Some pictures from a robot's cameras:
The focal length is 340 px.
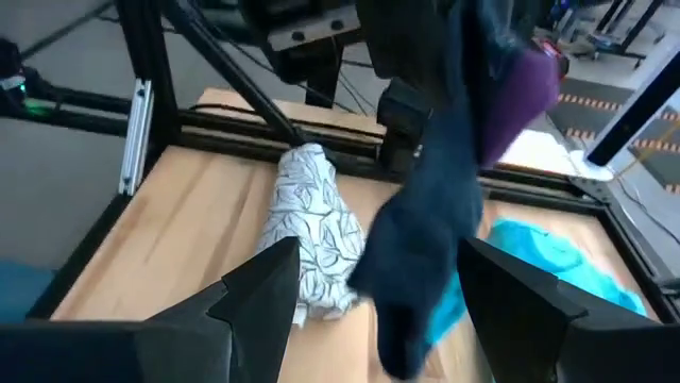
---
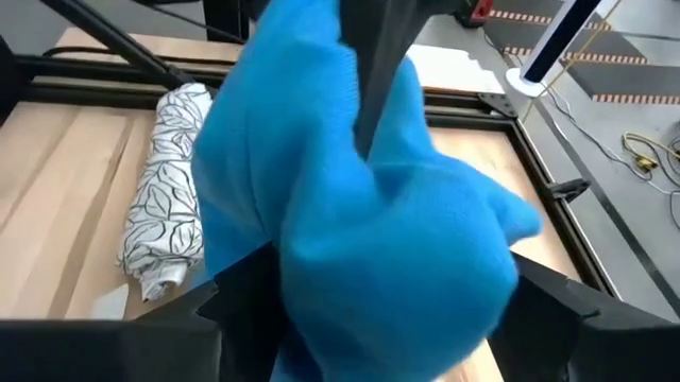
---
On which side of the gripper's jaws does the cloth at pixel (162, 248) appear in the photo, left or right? left
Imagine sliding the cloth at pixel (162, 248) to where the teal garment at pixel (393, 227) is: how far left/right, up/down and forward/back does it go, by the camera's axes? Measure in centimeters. 17.6 cm to the right / 4.5 cm up / 24.5 cm back
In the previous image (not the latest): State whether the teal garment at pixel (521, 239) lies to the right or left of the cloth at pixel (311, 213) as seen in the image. right
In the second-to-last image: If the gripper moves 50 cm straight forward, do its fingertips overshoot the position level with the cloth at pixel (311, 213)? yes
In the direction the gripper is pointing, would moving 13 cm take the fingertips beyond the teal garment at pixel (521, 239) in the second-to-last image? no
